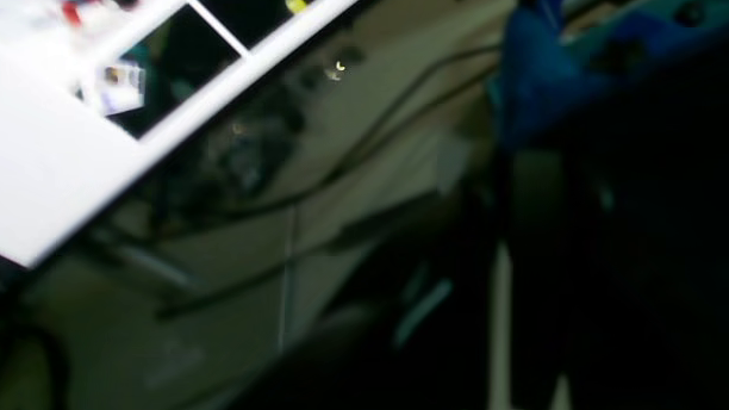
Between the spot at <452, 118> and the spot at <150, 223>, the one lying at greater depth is the spot at <150, 223>.
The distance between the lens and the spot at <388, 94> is 80.8 centimeters.
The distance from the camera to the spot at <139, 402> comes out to 76.4 centimeters.
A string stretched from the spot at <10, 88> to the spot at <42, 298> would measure 52.7 centimeters.
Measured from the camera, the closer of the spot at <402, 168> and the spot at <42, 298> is the spot at <402, 168>.
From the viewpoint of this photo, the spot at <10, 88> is 54.9 centimeters away.
